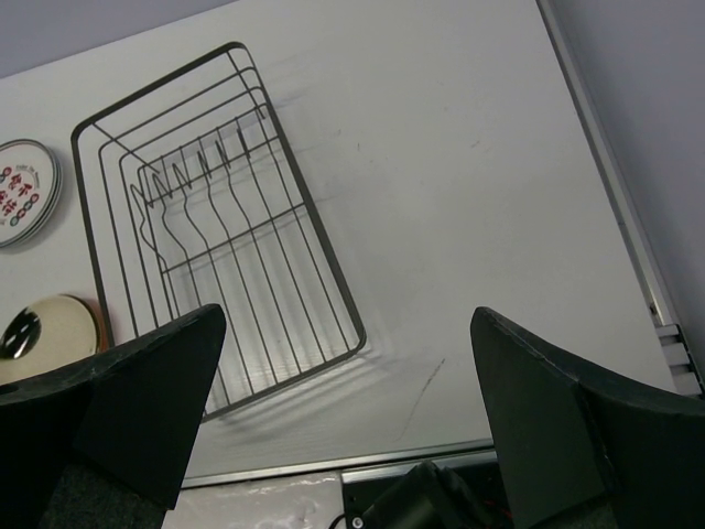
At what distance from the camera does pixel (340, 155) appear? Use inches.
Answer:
21.8 in
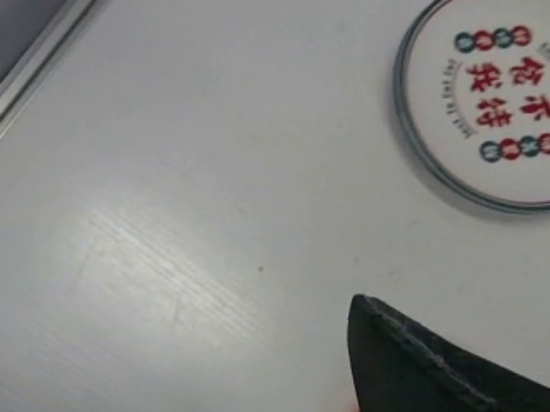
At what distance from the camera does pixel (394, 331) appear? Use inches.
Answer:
4.7 in
